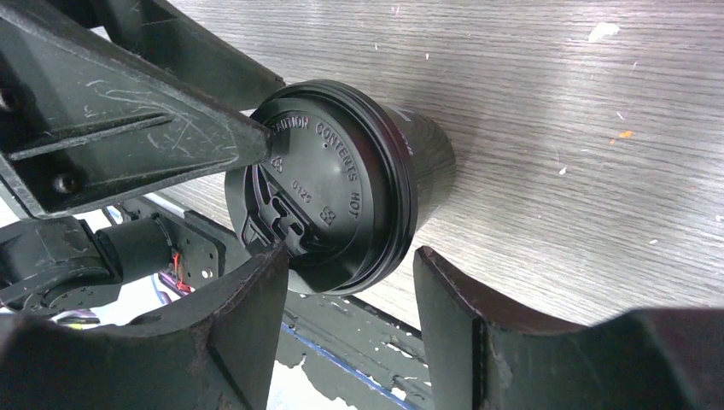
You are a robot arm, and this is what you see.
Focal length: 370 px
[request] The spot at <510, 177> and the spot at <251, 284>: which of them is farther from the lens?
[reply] The spot at <510, 177>.
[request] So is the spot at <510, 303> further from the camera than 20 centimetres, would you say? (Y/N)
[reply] N.
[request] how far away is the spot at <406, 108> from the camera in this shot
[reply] ~22.1 centimetres.
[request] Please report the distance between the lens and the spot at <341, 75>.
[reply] ~24.3 centimetres.
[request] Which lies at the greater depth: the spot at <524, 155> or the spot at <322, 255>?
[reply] The spot at <524, 155>.
